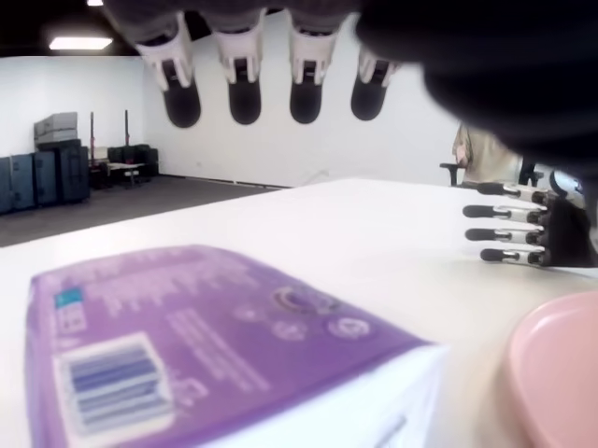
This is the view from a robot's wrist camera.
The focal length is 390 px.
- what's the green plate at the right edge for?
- It's pink, not green.
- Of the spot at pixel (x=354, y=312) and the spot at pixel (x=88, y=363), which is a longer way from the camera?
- The spot at pixel (x=354, y=312).
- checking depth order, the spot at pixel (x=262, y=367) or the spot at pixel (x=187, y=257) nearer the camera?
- The spot at pixel (x=262, y=367).
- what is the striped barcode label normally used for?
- It's scanned to identify the product, for example at a checkout.
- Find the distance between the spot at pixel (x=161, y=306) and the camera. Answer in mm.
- 97 mm.
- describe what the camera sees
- A purple and white package with a barcode sits on a white table beside a pink dish, with black and white robot fingers at the top and right and a room with stacked dark cases behind.
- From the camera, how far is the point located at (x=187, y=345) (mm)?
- 78 mm.
